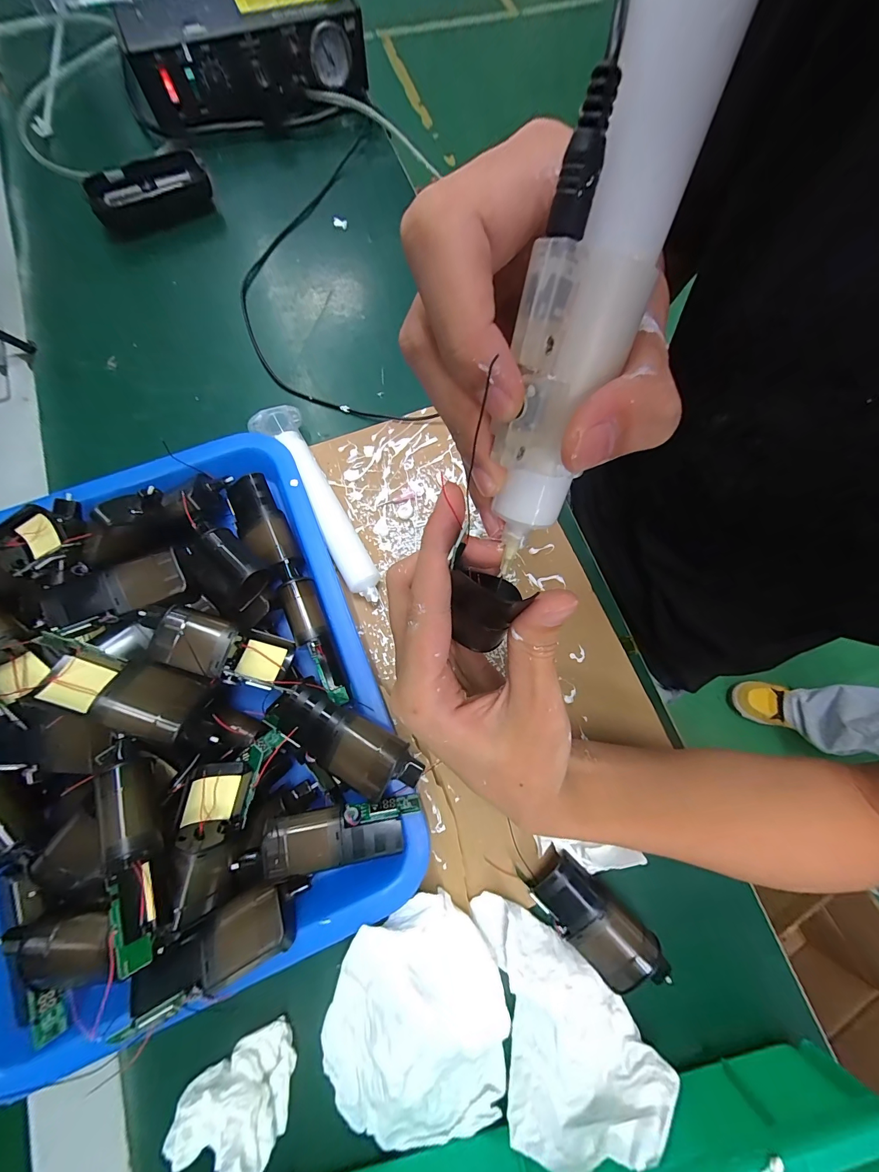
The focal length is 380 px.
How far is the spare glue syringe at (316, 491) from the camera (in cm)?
29.5
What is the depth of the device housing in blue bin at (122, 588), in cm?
24.1
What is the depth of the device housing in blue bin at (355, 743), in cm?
22.6
